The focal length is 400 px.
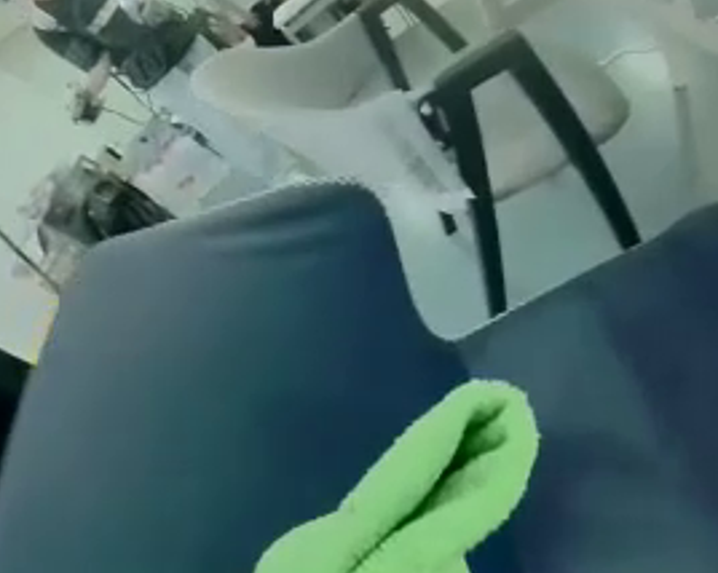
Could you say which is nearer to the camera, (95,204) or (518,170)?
(518,170)

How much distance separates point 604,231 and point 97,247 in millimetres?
1060

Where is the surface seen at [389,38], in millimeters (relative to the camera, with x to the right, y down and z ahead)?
(78, -512, 821)

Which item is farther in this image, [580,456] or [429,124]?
[429,124]

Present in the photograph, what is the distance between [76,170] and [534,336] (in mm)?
2194

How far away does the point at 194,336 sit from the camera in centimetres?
22.7

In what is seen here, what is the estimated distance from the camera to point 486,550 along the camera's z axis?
0.29m

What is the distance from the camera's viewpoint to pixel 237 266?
27.7 centimetres

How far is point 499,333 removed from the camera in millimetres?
468

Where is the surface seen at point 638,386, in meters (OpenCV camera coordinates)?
(0.275, 0.083, 0.360)

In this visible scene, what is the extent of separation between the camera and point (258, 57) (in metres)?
0.69

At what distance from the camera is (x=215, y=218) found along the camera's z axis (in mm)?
296

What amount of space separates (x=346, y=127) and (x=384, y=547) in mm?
498

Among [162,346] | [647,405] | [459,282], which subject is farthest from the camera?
[459,282]

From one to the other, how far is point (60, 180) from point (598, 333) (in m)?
2.20

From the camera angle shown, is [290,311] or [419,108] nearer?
[290,311]

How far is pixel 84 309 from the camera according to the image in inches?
7.86

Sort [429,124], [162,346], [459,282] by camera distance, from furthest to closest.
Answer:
[459,282] > [429,124] > [162,346]

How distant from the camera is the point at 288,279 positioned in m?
0.30

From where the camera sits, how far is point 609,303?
423 mm

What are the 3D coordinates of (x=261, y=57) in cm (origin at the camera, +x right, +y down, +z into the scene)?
(-15.7, -41.8, 69.6)

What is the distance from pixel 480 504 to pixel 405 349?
298 mm
